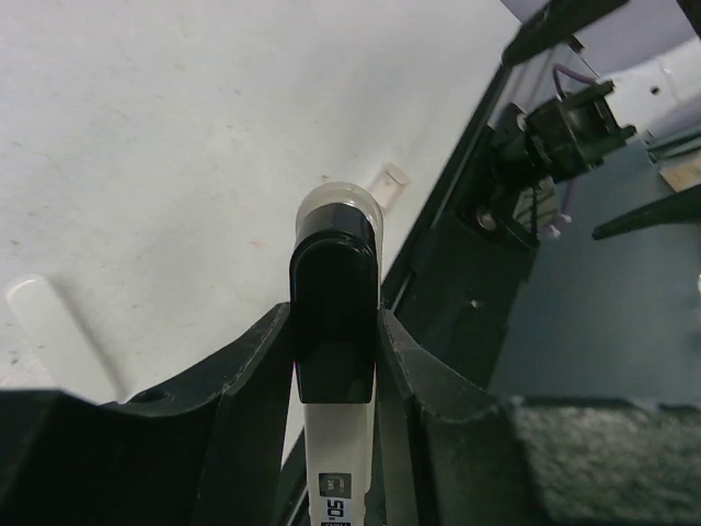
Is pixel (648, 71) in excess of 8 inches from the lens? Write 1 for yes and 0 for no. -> 1
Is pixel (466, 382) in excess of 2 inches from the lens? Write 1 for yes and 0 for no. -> 1
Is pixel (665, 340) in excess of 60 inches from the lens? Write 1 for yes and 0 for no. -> 0
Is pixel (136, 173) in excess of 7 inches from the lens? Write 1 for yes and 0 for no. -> 1
